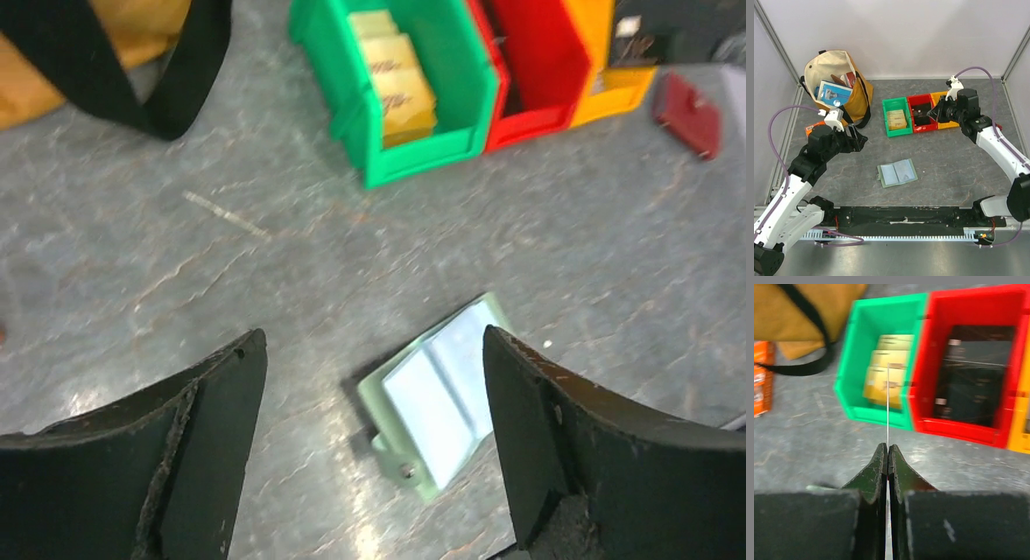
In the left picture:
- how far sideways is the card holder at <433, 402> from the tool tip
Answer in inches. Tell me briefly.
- 1.7 inches right.
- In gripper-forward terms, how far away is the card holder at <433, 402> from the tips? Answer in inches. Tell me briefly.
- 3.1 inches.
